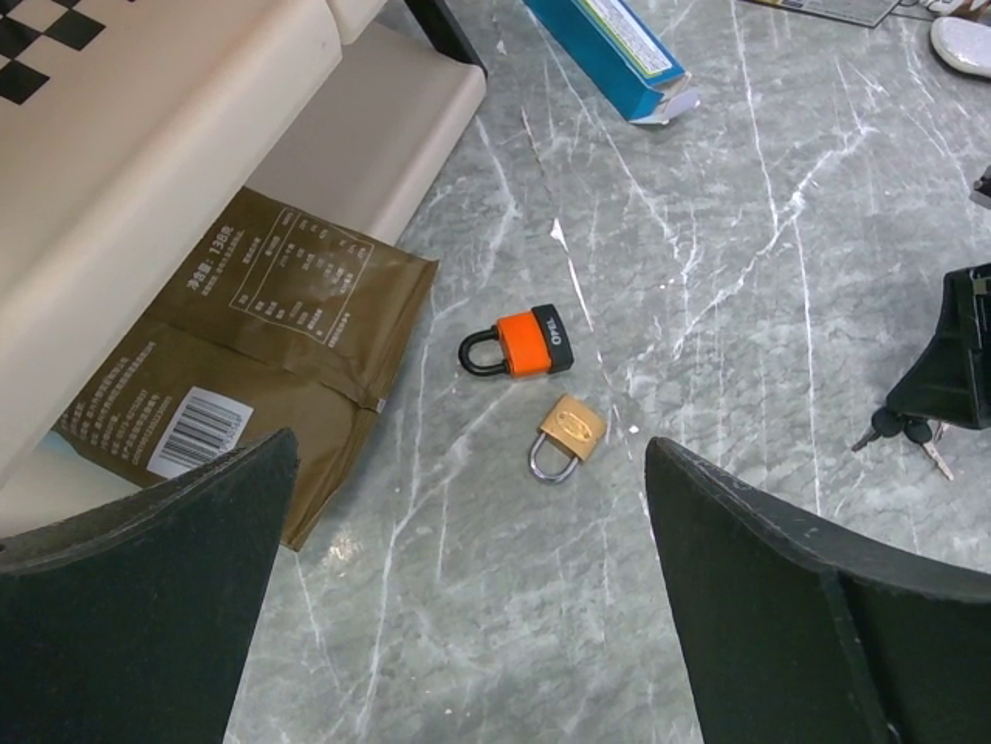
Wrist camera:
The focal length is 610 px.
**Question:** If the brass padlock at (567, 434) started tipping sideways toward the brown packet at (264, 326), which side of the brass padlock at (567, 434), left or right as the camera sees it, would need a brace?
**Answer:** Left

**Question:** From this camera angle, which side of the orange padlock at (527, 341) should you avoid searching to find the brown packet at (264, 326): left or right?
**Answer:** Right

